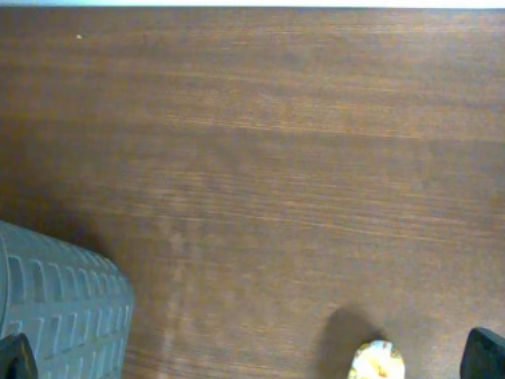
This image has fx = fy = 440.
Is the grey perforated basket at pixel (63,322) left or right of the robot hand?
The answer is left.

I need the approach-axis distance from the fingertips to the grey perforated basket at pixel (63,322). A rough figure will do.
16 cm along the approach axis.

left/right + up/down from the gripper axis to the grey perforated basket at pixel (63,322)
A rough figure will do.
The gripper should go 13 cm left and 13 cm down.

